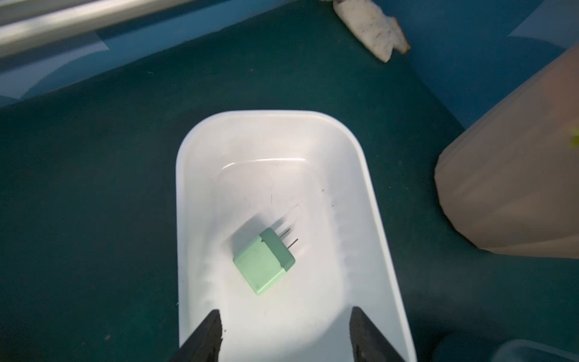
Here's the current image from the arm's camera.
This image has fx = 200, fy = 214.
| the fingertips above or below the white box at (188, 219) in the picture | Below. |
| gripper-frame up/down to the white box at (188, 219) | Up: 0.003 m. |
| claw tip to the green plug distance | 0.089 m. |
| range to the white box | 0.150 m. |
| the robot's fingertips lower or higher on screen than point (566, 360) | Higher. |
